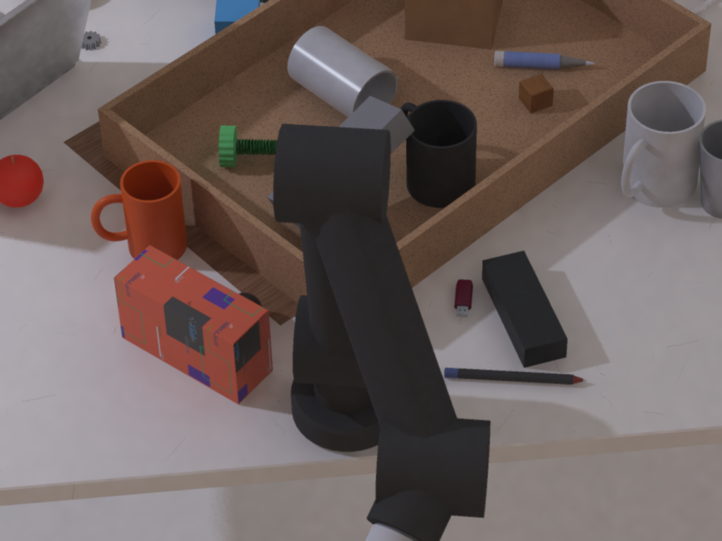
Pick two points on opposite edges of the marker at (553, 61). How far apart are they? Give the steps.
Actual size ≈ 11.8 cm
Endpoints: (494, 58), (593, 63)
Size in pixels = sqrt((593 - 494)^2 + (63 - 58)^2) = 99 px
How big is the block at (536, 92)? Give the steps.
Actual size ≈ 4.2 cm
Endpoints: (520, 99), (552, 87)
Size in pixels = sqrt((552 - 520)^2 + (99 - 87)^2) = 34 px
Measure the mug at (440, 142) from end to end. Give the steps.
Actual size ≈ 12.0 cm
Endpoints: (437, 100), (445, 206)
Size in pixels = sqrt((445 - 437)^2 + (206 - 100)^2) = 106 px
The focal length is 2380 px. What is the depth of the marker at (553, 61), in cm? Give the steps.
Depth = focal length * actual size / size in pixels = 2380 * 11.8 / 99 = 283.7 cm
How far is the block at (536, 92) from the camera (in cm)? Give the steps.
Depth = focal length * actual size / size in pixels = 2380 * 4.2 / 34 = 294.0 cm
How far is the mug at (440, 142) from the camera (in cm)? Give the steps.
Depth = focal length * actual size / size in pixels = 2380 * 12.0 / 106 = 269.4 cm
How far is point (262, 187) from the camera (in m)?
2.709
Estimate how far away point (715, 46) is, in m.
2.866
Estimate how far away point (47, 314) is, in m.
2.587
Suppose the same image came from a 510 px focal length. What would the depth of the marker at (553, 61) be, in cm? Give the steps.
Depth = focal length * actual size / size in pixels = 510 * 11.8 / 99 = 60.8 cm
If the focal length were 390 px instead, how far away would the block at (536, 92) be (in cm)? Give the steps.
Depth = focal length * actual size / size in pixels = 390 * 4.2 / 34 = 48.2 cm
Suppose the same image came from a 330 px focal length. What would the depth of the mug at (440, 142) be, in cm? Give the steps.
Depth = focal length * actual size / size in pixels = 330 * 12.0 / 106 = 37.4 cm
